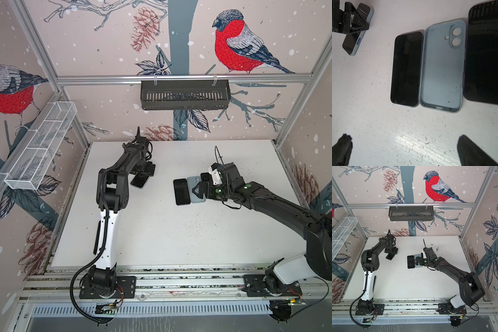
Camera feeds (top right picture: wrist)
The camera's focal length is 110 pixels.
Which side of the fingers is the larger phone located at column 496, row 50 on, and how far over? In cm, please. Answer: Best guess: 13.8 cm to the right.
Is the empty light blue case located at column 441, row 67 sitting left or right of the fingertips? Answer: From what I can see, right.
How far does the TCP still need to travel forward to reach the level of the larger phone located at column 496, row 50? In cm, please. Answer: 9.7 cm from the fingertips.
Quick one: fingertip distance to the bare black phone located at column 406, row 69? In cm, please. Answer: The fingertips are 15.6 cm from the bare black phone located at column 406, row 69.
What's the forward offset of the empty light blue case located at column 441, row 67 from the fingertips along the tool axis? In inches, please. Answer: 5.0 in along the approach axis.
